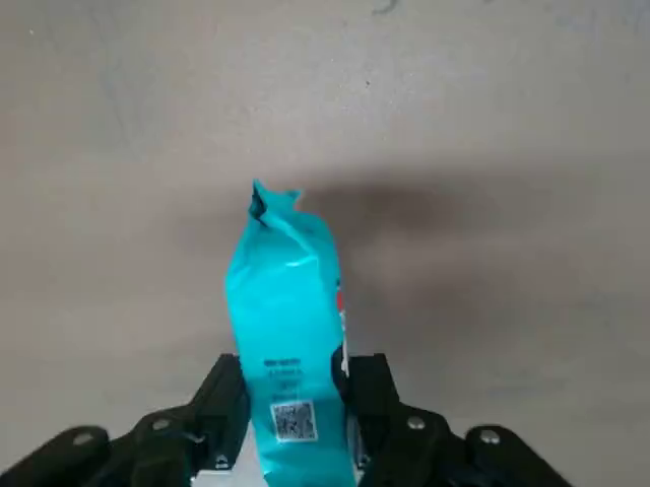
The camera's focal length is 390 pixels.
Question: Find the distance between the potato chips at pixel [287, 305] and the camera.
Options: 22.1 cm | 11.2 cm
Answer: 11.2 cm

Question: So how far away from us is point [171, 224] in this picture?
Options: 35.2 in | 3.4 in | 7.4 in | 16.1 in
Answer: 7.4 in

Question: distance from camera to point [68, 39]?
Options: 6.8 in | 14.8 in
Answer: 6.8 in

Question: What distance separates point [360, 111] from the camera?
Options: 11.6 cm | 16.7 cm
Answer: 16.7 cm

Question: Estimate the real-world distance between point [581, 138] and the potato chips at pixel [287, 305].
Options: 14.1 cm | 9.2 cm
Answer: 14.1 cm

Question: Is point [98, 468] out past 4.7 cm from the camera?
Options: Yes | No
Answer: Yes

